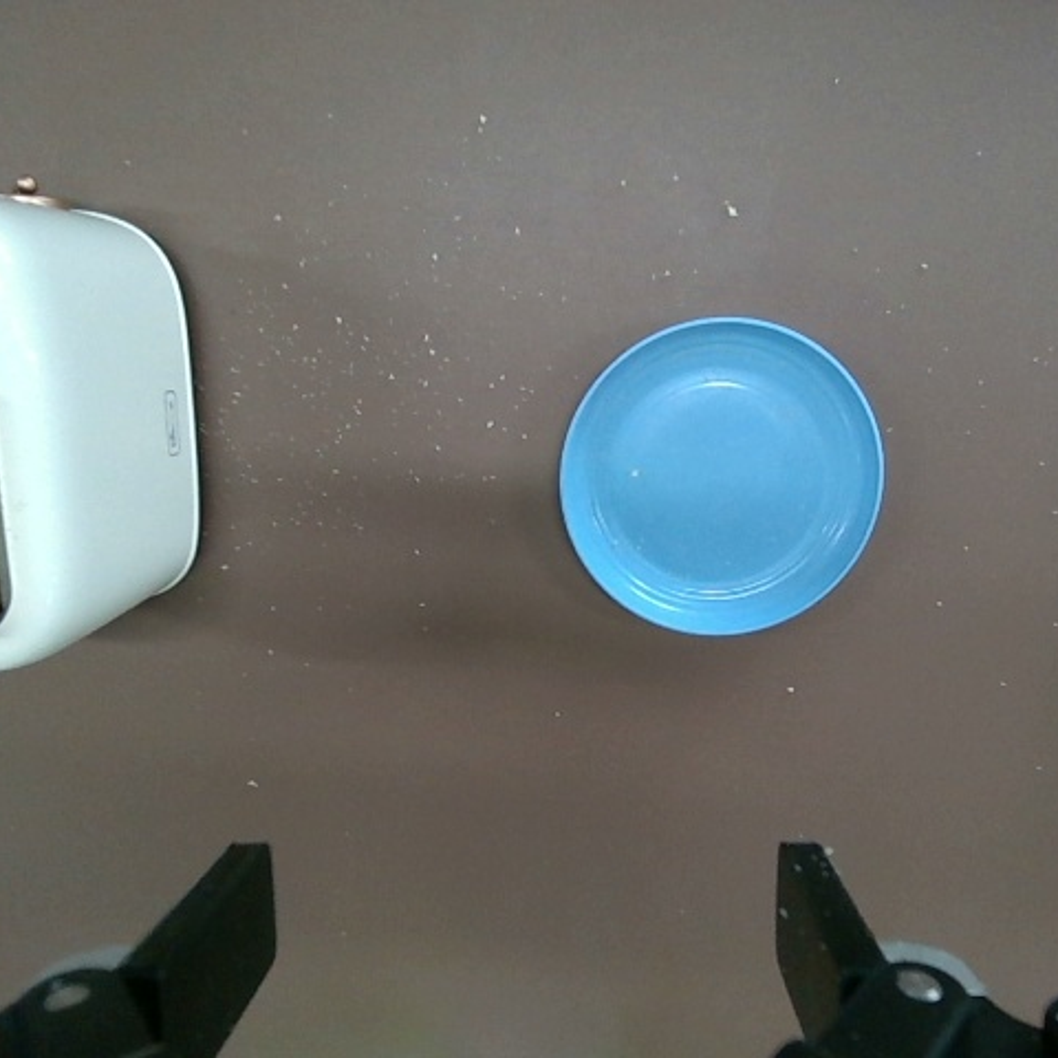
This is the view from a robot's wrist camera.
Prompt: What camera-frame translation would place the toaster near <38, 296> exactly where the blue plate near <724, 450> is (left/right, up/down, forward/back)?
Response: right by 32.9 cm, down by 5.2 cm and forward by 16.1 cm

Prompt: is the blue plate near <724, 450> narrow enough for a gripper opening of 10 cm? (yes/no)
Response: no

